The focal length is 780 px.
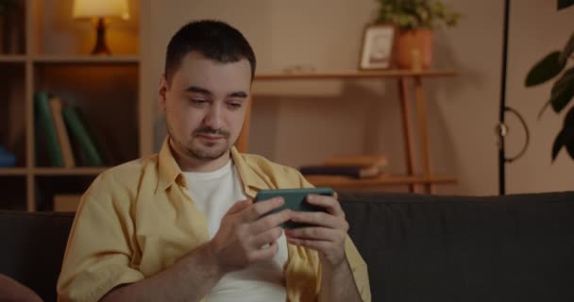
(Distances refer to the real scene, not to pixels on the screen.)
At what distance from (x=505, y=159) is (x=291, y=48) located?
1132 mm

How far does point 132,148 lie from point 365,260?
6.74 feet

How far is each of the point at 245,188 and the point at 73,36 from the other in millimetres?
2174

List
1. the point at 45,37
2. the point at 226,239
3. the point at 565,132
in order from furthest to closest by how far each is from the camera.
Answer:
the point at 45,37, the point at 565,132, the point at 226,239

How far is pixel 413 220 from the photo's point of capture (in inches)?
61.2

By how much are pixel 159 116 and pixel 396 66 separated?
1.05m

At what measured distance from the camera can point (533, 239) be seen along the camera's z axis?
5.10 feet

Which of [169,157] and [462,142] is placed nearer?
[169,157]

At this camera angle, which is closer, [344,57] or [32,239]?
[32,239]

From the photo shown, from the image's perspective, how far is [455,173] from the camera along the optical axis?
3.47m

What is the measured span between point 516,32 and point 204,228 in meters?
2.40

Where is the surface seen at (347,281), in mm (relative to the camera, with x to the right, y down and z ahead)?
(105, 225, 1332)

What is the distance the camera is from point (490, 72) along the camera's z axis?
3398mm

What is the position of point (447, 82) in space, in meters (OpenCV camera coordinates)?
(0.71, -0.30, 3.43)

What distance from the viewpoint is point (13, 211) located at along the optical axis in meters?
1.45

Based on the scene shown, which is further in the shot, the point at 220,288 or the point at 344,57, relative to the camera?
the point at 344,57

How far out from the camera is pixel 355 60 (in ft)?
11.3

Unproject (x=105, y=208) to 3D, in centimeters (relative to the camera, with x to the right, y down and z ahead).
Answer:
(-30, 9, 127)

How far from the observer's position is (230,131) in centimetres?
135

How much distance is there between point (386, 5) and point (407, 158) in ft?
2.09

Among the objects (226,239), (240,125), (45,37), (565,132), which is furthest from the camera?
(45,37)

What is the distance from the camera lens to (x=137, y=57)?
119 inches

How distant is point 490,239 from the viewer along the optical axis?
1545 mm
